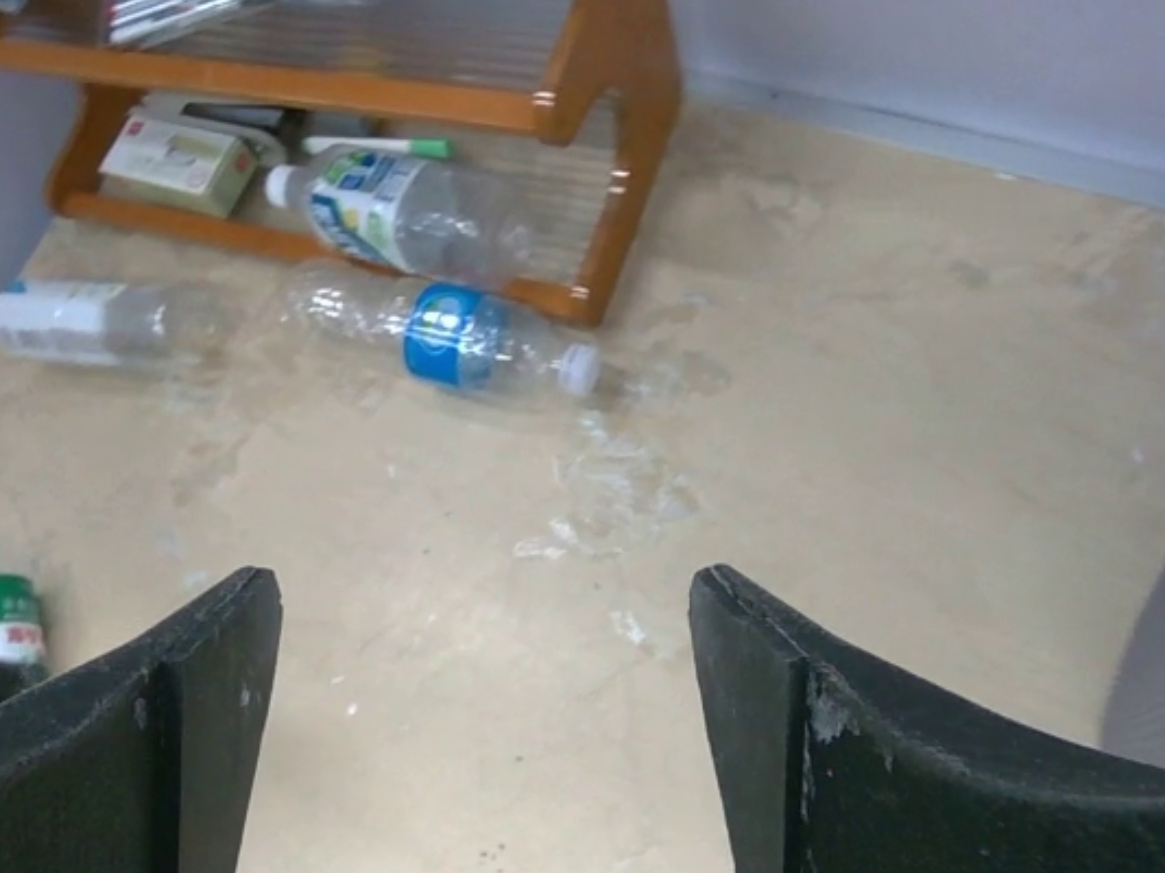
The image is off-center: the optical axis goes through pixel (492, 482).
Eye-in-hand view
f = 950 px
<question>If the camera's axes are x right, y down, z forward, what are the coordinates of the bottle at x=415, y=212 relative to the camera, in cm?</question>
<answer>(-4.8, -16.8, 59.0)</answer>
